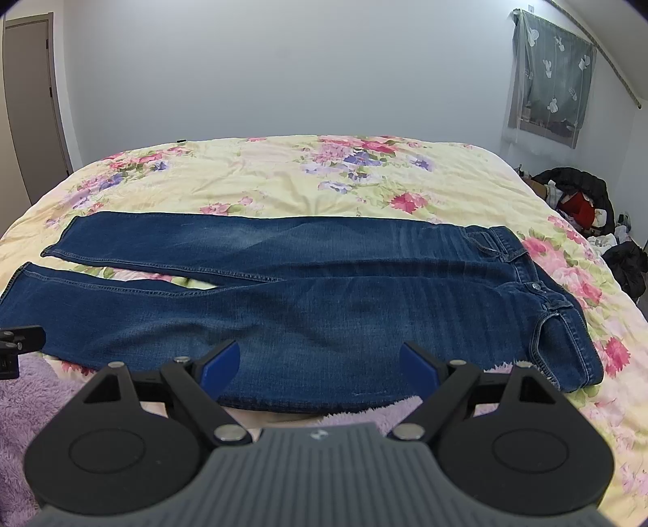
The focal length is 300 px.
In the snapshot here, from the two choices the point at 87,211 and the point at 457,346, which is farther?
the point at 87,211

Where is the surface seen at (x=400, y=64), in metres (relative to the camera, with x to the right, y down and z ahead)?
(0.542, -1.414, 1.655)

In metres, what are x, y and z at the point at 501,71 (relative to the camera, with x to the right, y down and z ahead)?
(1.324, -1.476, 1.551)

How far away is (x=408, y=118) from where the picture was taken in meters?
1.891

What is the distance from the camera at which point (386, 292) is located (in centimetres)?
38.3

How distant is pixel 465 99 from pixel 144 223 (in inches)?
85.54

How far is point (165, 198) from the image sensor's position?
66.1 centimetres

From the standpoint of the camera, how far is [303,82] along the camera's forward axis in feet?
5.871

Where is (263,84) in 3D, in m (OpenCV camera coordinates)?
(-0.405, -1.321, 1.808)

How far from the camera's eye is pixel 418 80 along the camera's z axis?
1.709 m

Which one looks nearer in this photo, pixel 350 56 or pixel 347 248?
pixel 347 248

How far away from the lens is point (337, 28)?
5.023ft

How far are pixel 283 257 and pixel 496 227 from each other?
1.412 ft

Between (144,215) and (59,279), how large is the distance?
251mm

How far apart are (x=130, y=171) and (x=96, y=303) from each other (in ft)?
2.188

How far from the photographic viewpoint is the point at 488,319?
0.345 metres

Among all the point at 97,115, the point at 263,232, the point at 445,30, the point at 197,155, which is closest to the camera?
the point at 263,232

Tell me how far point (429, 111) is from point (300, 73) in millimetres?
944

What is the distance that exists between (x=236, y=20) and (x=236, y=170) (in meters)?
1.670

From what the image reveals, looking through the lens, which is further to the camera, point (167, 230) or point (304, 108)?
point (304, 108)

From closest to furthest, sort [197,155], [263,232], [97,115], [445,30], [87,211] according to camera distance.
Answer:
[263,232] < [87,211] < [197,155] < [445,30] < [97,115]

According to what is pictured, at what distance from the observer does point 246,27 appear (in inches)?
60.50

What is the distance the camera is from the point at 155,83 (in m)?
1.784
